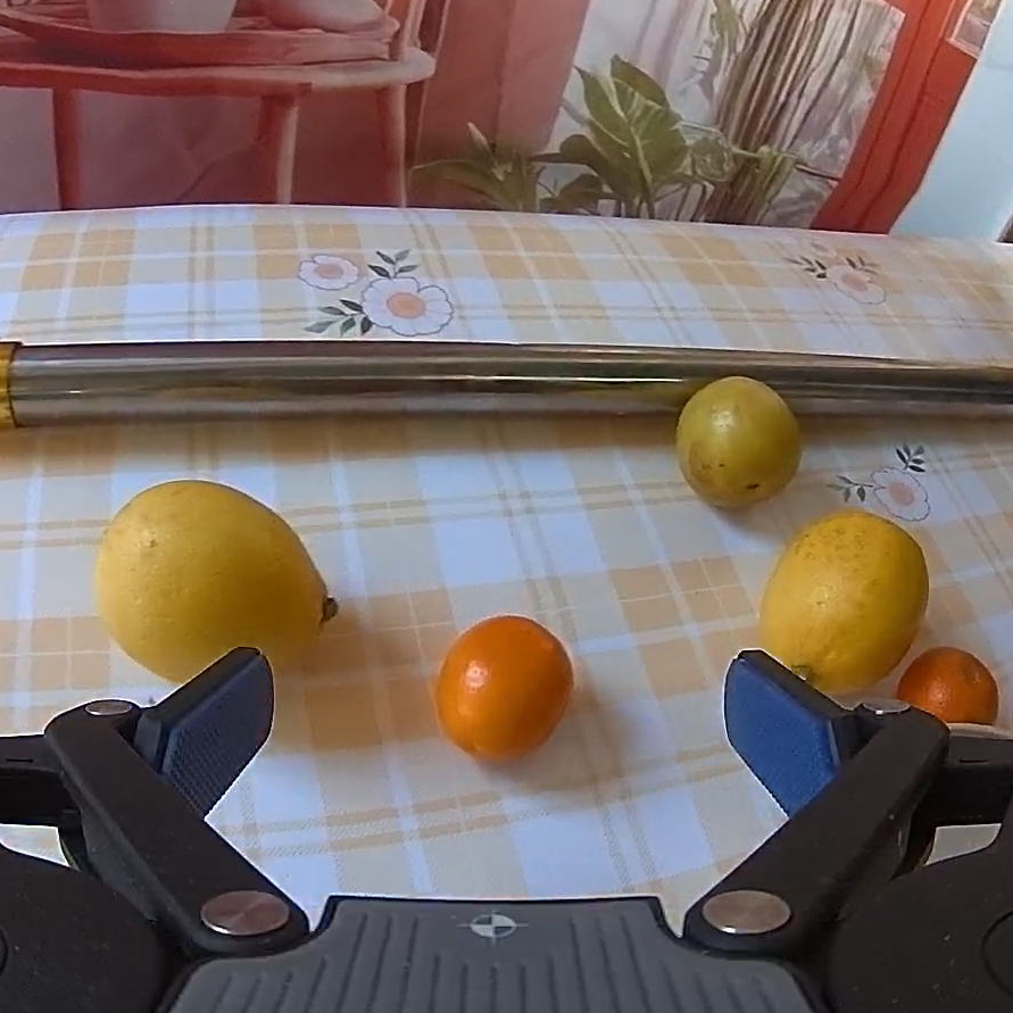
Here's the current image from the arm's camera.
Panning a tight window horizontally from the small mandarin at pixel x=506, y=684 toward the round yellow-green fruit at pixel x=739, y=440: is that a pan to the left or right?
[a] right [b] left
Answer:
a
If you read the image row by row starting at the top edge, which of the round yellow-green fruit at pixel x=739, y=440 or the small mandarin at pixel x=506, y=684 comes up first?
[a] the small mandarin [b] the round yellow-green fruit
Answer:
b
